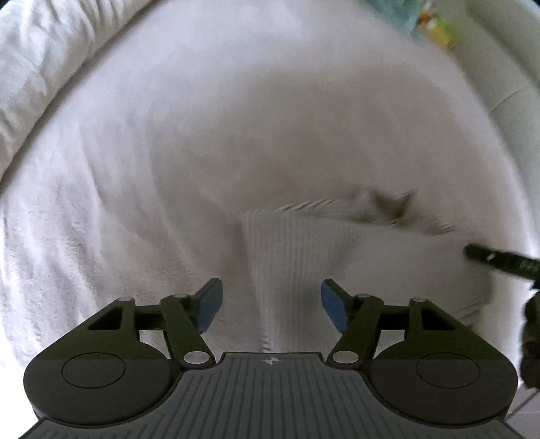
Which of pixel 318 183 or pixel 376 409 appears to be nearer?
pixel 376 409

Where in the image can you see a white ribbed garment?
(303, 256)

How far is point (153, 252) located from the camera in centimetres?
16.6

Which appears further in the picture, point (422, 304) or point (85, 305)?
point (85, 305)

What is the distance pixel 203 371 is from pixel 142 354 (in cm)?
1.9

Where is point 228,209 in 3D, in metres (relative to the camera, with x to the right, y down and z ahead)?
(-0.033, -0.013, 0.195)

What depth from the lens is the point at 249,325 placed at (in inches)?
6.63

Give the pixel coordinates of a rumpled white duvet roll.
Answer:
[40,78]

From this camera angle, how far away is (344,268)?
187mm

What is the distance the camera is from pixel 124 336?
6.4 cm

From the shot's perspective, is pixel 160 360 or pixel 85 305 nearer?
pixel 160 360

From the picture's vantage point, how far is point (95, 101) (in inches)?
7.04

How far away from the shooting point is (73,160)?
0.159 metres

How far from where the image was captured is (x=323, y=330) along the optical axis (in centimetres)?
16.8

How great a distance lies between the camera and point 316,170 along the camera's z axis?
0.764 ft

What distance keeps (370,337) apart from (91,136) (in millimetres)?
242

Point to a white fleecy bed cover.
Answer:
[152, 152]

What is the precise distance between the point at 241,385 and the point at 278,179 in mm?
184

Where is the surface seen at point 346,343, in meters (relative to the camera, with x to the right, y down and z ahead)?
(0.023, 0.035, 0.067)
